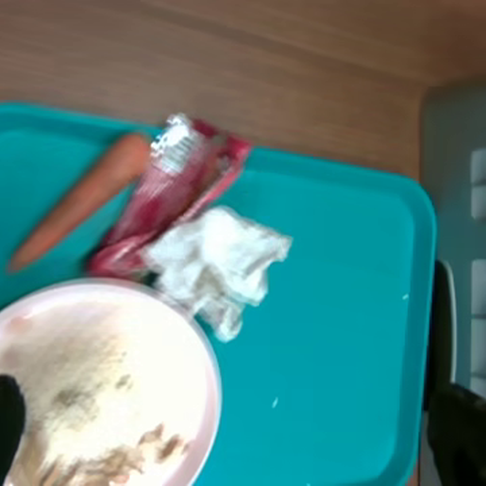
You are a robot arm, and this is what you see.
where is the large teal tray @ (321, 363) relative to the white tissue @ (213, 255) in camera left/right, up/down, forward/back terms? Answer in cm. Positive means left and down and forward. Answer: (-9.3, 9.8, 8.7)
is the white tissue more than 4 centimeters across
Reply YES or NO. Answer: YES.
Which way across the photo must the white plate @ (74, 292) be dragged so that it reaches the white tissue? Answer right or left. Answer: right
